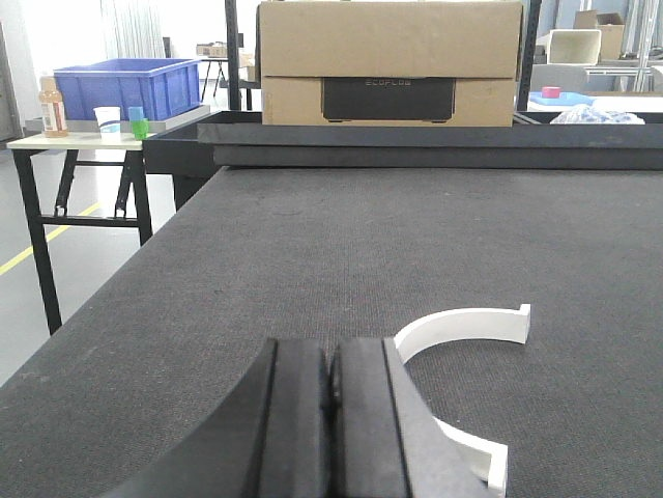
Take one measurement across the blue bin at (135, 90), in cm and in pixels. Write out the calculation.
Physical size ~ 45.2 cm
Opposite edges: (58, 90), (199, 90)
Size in pixels = 199 - 58 = 141 px
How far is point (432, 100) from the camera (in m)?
0.925
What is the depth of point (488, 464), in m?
0.274
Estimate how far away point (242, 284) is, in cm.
51.4
